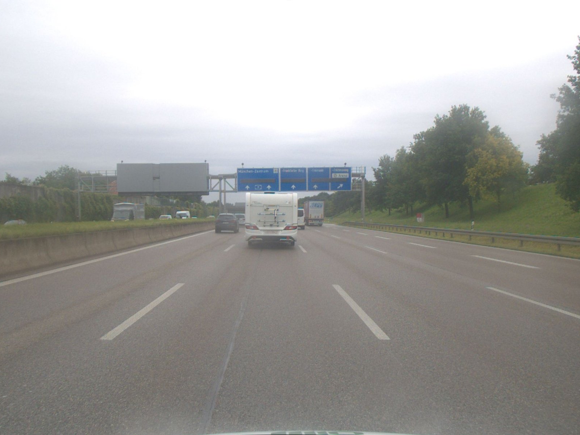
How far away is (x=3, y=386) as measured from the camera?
206 inches

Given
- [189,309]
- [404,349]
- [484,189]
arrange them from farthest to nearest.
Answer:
[484,189], [189,309], [404,349]

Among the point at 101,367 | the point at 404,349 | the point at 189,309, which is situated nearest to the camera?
the point at 101,367

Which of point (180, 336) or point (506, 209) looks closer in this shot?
point (180, 336)

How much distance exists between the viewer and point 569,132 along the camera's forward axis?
127ft

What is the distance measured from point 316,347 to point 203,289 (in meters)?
5.65

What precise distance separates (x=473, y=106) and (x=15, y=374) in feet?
235

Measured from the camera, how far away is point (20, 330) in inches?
302

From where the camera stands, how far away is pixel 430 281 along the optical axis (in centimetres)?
1444

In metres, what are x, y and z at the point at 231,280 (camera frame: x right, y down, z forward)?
(-1.40, 1.44, 14.06)

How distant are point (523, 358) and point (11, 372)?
5.33 metres

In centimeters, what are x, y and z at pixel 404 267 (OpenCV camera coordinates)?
(356, 148, 1823)

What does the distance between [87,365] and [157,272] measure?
385 inches

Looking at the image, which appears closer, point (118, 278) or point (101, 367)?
point (101, 367)

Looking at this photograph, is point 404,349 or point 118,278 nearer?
point 404,349

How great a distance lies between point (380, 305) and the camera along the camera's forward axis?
10.3 meters

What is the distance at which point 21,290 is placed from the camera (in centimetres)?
1161

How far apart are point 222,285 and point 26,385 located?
786 centimetres

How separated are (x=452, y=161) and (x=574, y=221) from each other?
23297 millimetres

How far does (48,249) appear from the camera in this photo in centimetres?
1690

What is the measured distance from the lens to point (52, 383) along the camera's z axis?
5.34 meters

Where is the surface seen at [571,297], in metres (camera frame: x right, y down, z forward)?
(5.70, 1.54, 11.88)

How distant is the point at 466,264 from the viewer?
19.5m
